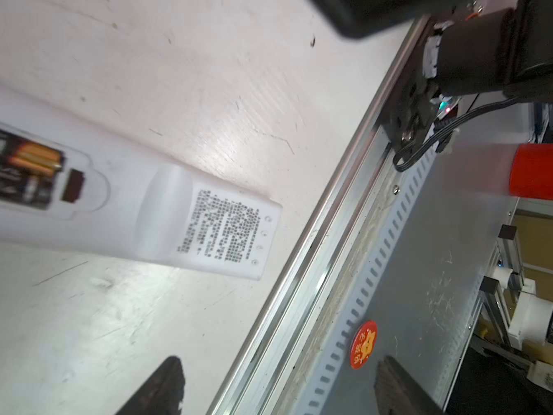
Can you see whether point (189, 59) or point (32, 121) is farther from the camera?
Point (189, 59)
What's the depth to point (407, 132)?
Approximately 27 cm
Please compute the straight-line distance between point (471, 183) and point (407, 132).
Approximately 25 cm
Point (379, 273) nearer to the lens than point (471, 183)? Return a boolean.
True
Which sits further from the lens, point (464, 170) or point (114, 196)?
Point (464, 170)
